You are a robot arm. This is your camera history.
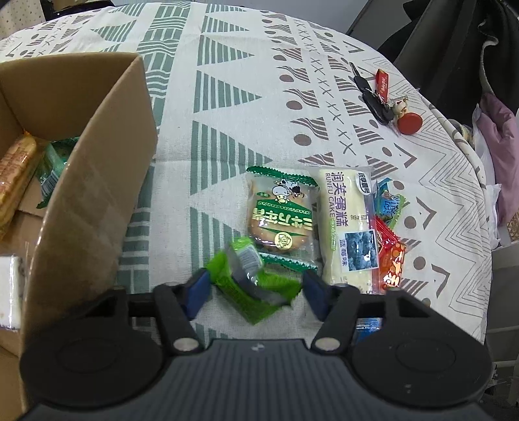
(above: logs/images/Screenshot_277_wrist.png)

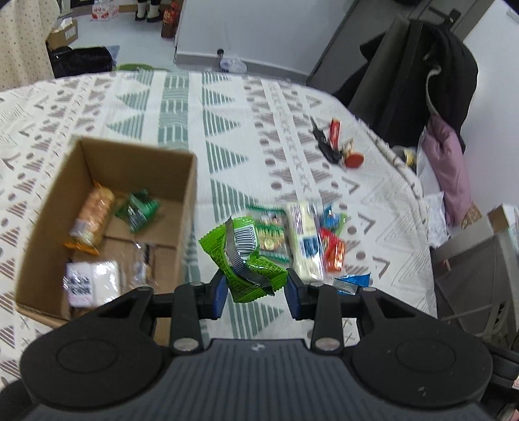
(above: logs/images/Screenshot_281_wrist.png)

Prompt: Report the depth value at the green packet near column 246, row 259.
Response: 5.4 inches

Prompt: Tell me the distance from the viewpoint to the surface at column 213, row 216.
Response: 13.0 inches

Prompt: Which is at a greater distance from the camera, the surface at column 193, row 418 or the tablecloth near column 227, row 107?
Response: the tablecloth near column 227, row 107

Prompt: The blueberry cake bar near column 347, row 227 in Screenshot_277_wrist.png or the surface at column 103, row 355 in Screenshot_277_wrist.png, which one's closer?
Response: the surface at column 103, row 355 in Screenshot_277_wrist.png

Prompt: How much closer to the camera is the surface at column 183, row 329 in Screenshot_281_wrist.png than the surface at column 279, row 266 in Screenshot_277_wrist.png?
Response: 4.2 inches

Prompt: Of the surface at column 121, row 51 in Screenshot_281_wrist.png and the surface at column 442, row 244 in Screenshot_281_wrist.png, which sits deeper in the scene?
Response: the surface at column 121, row 51 in Screenshot_281_wrist.png

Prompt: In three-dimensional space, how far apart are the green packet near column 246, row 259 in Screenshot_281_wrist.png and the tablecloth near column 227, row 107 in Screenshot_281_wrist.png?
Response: 15.7 inches

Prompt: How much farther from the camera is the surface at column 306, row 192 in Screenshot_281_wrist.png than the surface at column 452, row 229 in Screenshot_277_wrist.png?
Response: 6.1 inches

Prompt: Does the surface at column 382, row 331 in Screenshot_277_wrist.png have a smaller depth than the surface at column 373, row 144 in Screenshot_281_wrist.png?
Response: yes

